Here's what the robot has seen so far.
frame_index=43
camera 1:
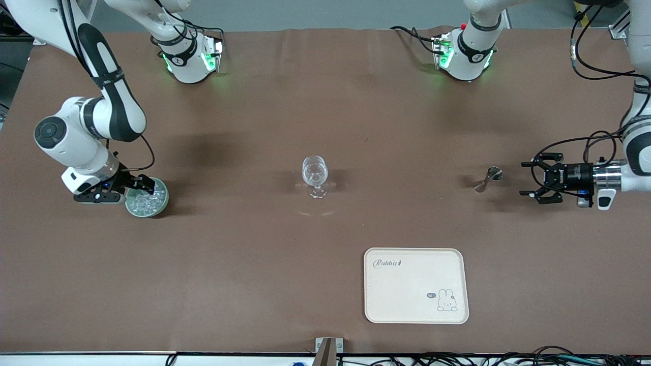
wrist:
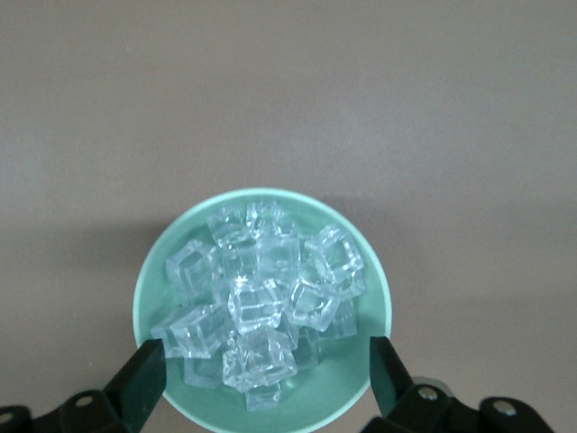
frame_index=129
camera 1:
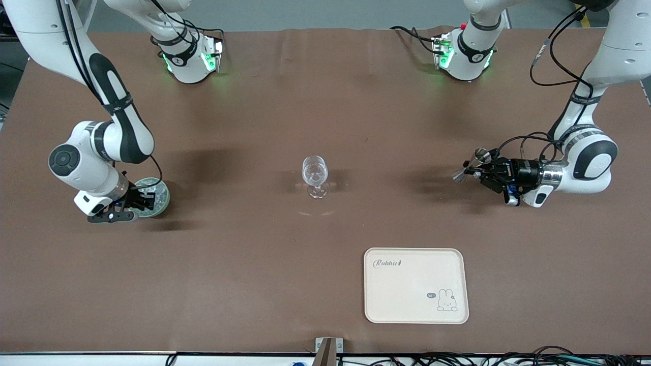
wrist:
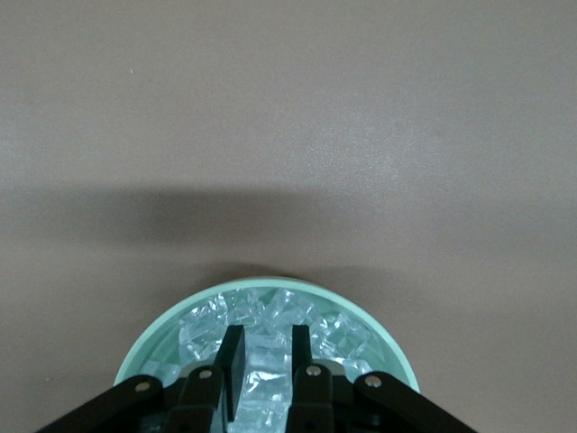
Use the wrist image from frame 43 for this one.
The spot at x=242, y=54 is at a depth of 23 cm.
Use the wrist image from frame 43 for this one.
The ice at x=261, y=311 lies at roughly 19 cm from the camera.
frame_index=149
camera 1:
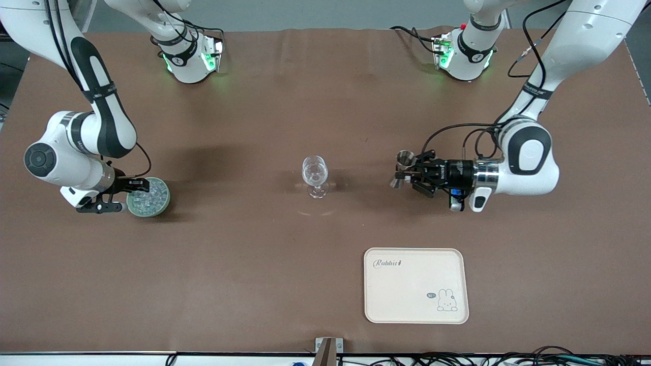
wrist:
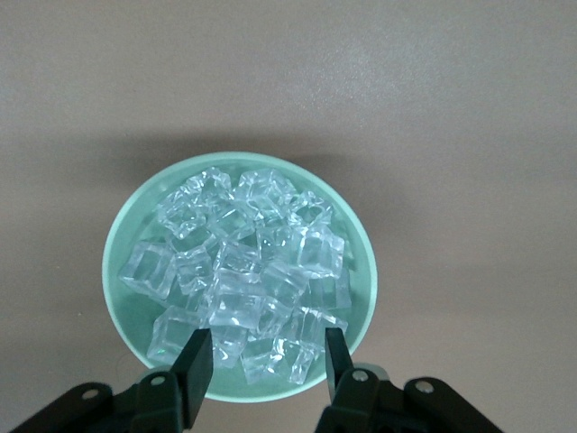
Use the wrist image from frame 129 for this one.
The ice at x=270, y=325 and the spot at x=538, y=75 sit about 20 cm from each other.
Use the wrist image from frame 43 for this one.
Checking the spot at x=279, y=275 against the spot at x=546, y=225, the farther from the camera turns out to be the spot at x=546, y=225.
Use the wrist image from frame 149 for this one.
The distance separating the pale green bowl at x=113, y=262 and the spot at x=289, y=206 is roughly 9 cm.
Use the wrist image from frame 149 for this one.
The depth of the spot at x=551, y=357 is 24 cm.
